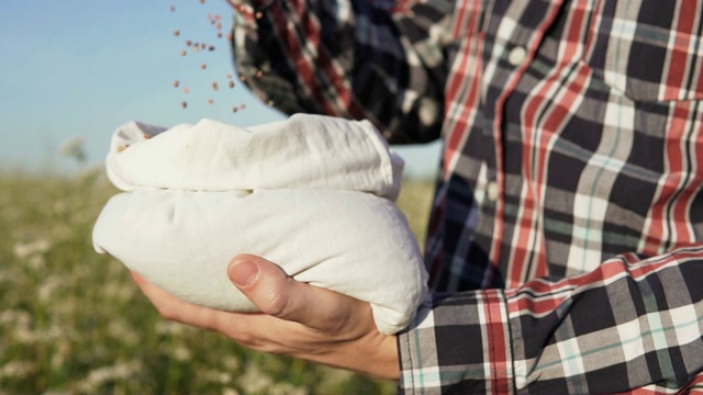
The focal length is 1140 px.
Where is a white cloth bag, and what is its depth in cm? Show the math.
Location: (261, 210)
Edge pixels: (113, 183), (410, 233)
Apparent span = sqrt((410 - 113)**2 + (233 - 183)**2) = 301 px
Real span ~ 19.5 cm
Distance from the camera = focal length * real span / apparent span = 1140 * 19.5 / 301 = 73.9 cm
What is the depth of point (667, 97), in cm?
82.4
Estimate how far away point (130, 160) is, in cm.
77.3
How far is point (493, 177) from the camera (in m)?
0.928
